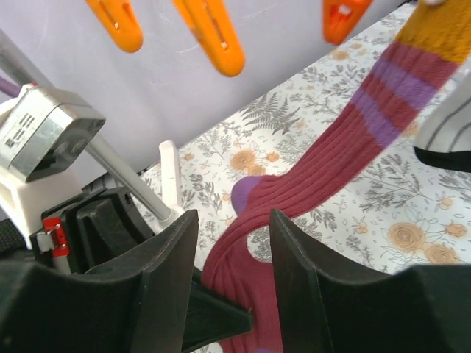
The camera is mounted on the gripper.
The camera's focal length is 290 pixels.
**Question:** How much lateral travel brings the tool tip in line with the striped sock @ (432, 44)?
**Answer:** 7.9 centimeters right.

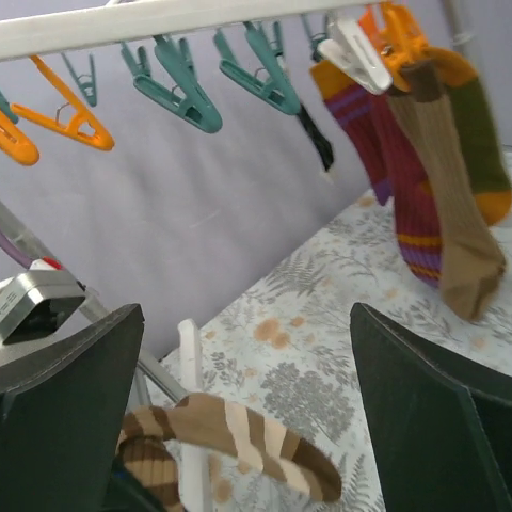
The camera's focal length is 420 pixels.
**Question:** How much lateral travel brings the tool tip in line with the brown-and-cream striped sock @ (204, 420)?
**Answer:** 3.1 centimeters left.

